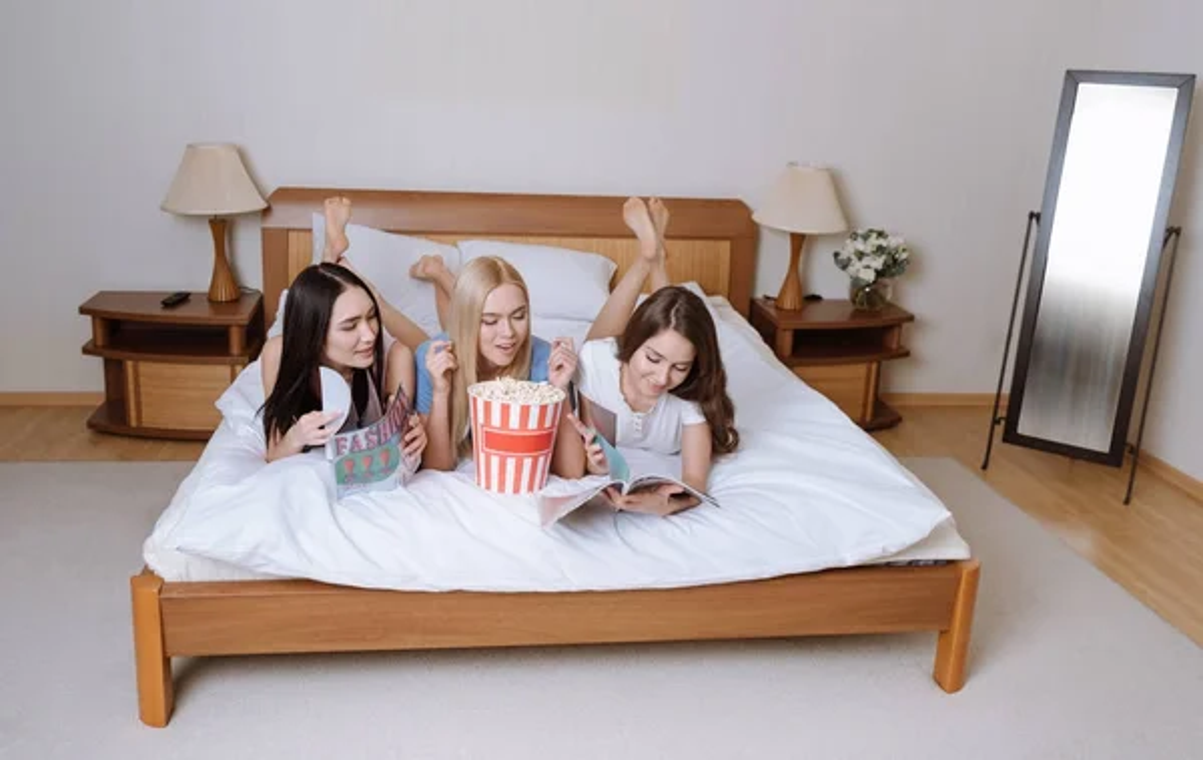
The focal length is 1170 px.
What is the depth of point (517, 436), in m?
2.199
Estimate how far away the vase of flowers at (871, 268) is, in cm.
402.3
